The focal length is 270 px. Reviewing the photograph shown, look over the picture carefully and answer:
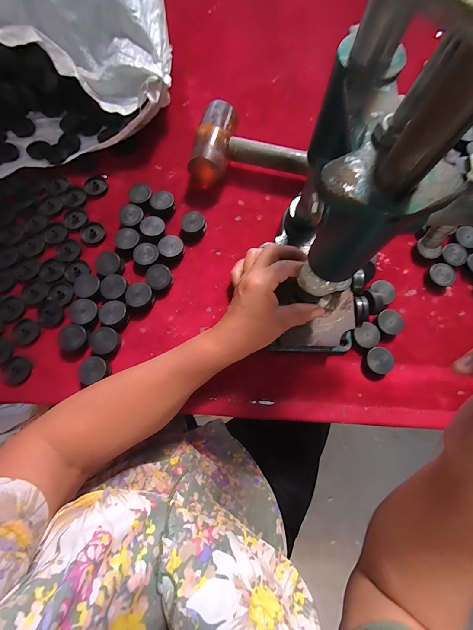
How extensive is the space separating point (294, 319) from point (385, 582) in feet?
0.904

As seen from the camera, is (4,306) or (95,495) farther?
(4,306)

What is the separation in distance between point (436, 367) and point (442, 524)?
0.181 m

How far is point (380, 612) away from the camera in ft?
0.828

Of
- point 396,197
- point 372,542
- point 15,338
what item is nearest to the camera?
point 396,197

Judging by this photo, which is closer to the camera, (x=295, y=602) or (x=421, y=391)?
(x=295, y=602)

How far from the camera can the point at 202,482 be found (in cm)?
34.2

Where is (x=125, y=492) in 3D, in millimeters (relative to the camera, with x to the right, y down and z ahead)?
(-108, 173, 258)

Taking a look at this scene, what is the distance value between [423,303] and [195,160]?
1.194 ft

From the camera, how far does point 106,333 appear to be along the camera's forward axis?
330 millimetres

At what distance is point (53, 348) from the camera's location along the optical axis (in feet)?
1.093

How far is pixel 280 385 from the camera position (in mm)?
333

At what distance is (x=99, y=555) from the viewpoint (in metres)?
0.189

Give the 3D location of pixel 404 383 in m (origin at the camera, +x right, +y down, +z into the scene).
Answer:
(0.210, 0.086, 0.332)

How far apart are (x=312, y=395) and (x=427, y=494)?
5.32 inches

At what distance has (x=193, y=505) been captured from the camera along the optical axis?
0.277 m

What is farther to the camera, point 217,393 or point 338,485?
point 338,485

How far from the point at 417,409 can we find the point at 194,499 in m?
0.282

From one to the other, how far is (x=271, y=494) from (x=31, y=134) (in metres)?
0.677

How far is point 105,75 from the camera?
351mm

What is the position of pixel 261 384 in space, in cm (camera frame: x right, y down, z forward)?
(3.1, 8.6, 33.1)

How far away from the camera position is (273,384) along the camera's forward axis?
0.332 meters

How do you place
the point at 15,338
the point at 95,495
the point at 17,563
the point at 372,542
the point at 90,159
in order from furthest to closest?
the point at 90,159 → the point at 15,338 → the point at 372,542 → the point at 95,495 → the point at 17,563
